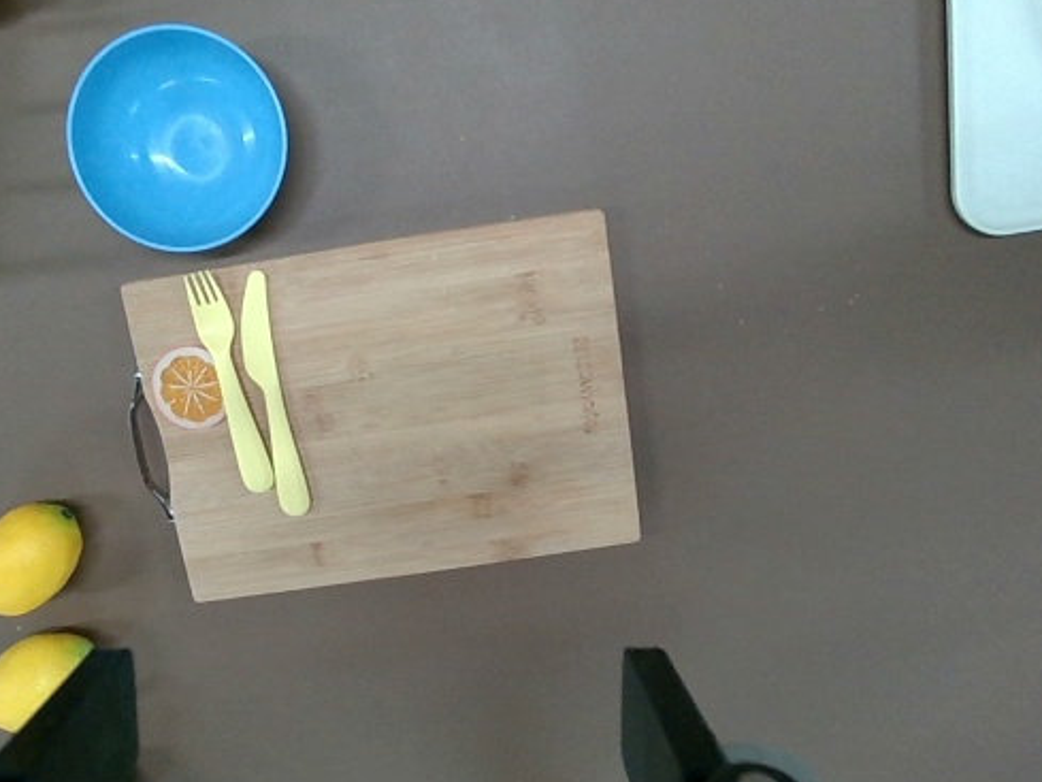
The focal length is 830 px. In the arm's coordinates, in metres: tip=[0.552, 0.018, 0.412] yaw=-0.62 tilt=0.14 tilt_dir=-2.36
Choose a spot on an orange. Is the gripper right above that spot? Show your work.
Orange: pixel (186, 393)
Spot straight below the gripper: (431, 310)
Gap right in the picture ~ -0.171 m
Gap up in the picture ~ -0.053 m
Picture right, in the arm's axes = (cos(yaw), sin(yaw)) = (cos(-0.62), sin(-0.62)) = (0.814, -0.581)
Picture up, in the arm's axes = (-sin(yaw), cos(yaw)) = (0.581, 0.814)
Move = gap right * picture right + gap up * picture up = -0.171 * (0.814, -0.581) + (-0.053) * (0.581, 0.814) = (-0.170, 0.056) m
Target = tip + move = (0.552, 0.018) + (-0.170, 0.056) = (0.382, 0.074) m
Length of the move = sqrt((-0.170)**2 + 0.056**2) = 0.179 m
Lined up (within 0.02 m)? 0.179 >= 0.02, so no
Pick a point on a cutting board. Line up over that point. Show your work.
Cutting board: pixel (452, 356)
Spot straight below the gripper: (431, 310)
Gap right in the picture ~ 0.014 m
Gap up in the picture ~ -0.032 m
Picture right, in the arm's axes = (cos(yaw), sin(yaw)) = (cos(-0.62), sin(-0.62)) = (0.814, -0.581)
Picture up, in the arm's axes = (-sin(yaw), cos(yaw)) = (0.581, 0.814)
Move = gap right * picture right + gap up * picture up = 0.014 * (0.814, -0.581) + (-0.032) * (0.581, 0.814) = (-0.007, -0.034) m
Target = tip + move = (0.552, 0.018) + (-0.007, -0.034) = (0.545, -0.016) m
Length of the move = sqrt((-0.007)**2 + (-0.034)**2) = 0.035 m
Lined up before moving (within 0.02 m)? 0.035 >= 0.02, so no
